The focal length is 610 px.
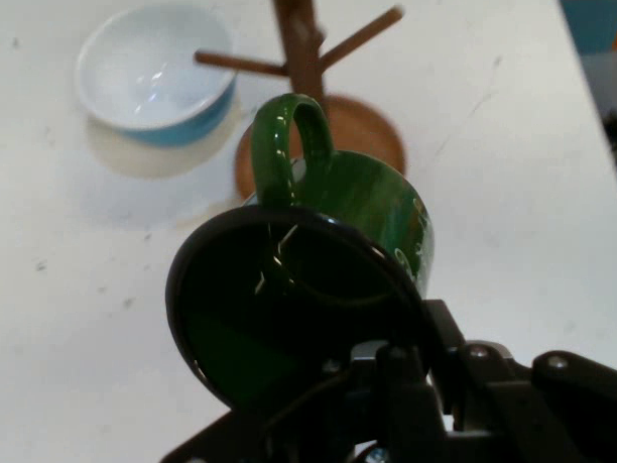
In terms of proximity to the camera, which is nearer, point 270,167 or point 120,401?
point 270,167

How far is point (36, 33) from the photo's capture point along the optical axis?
65.1 centimetres

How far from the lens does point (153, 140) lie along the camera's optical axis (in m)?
0.546

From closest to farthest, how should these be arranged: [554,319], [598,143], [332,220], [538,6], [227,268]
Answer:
[332,220], [227,268], [554,319], [598,143], [538,6]

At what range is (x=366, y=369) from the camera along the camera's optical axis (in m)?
0.143

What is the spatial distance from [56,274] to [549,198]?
0.412 meters

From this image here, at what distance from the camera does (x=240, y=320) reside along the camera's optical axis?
0.216m

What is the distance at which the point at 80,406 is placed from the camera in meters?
0.466

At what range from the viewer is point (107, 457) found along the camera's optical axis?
0.447m

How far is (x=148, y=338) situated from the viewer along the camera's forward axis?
48.2cm

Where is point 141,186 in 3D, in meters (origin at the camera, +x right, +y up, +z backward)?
(-0.150, 0.041, -0.549)

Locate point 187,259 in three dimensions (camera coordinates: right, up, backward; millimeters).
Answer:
(-35, -8, -175)

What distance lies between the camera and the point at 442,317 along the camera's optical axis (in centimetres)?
16.4

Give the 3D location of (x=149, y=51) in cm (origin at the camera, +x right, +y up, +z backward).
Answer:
(-15.4, 17.5, -59.6)

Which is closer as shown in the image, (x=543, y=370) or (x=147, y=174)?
(x=543, y=370)

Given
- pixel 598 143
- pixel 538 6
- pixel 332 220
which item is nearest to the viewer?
pixel 332 220

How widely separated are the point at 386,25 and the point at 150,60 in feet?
0.918

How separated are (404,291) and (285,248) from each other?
0.254ft

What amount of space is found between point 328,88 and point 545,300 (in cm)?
27.3

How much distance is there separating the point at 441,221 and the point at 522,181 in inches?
3.01

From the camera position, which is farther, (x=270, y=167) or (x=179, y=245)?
(x=179, y=245)

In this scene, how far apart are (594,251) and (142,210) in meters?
0.372

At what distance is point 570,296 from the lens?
0.460 meters
